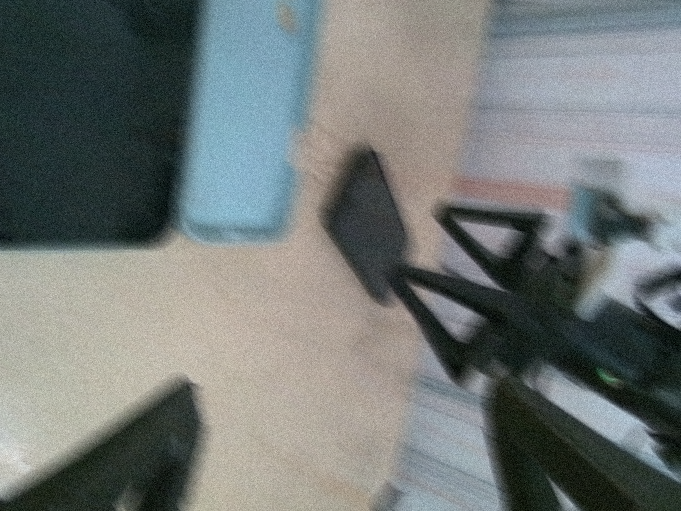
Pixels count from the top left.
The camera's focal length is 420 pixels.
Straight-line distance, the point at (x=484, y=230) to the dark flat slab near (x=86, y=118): 54 cm.
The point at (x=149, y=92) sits 15 cm from the camera.
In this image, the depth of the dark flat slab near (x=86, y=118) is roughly 14 cm.
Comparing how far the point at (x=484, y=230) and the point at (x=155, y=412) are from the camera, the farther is the point at (x=484, y=230).
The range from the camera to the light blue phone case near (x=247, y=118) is 20 cm.
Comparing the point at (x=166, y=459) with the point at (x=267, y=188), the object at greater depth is the point at (x=267, y=188).
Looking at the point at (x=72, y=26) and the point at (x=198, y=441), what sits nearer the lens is the point at (x=198, y=441).
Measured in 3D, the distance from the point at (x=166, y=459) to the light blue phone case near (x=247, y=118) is 16 cm.
